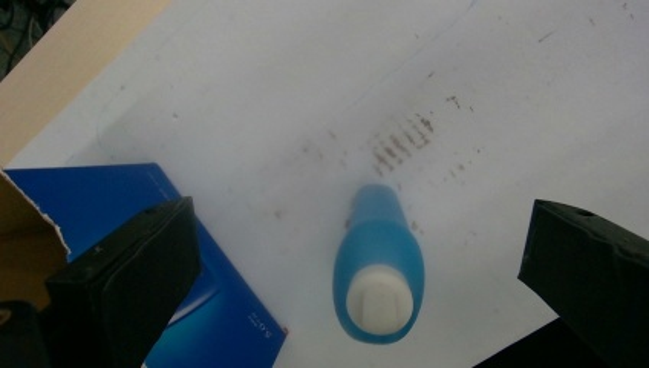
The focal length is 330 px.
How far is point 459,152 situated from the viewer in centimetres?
32.9

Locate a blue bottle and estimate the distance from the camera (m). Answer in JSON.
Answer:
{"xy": [377, 266], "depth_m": 0.171}

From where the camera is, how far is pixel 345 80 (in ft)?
1.10

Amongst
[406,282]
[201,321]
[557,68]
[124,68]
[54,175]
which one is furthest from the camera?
[124,68]

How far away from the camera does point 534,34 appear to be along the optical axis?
1.013 feet

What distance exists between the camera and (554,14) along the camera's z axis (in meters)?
0.30

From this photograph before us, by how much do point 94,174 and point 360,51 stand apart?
0.878 ft

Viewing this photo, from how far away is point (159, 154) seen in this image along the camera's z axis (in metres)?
0.37

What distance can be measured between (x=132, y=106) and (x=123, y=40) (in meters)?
0.07

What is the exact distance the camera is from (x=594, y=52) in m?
0.30

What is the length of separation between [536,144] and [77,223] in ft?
1.30

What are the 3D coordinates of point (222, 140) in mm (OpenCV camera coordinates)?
(-111, -48, 360)

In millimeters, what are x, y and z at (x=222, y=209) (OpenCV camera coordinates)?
(-114, 28, 370)

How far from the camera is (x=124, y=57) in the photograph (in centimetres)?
36.5

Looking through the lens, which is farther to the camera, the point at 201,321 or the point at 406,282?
the point at 201,321

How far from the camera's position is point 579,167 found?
0.32 m

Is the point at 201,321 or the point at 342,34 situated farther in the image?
the point at 342,34

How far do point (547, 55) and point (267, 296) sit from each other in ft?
1.23
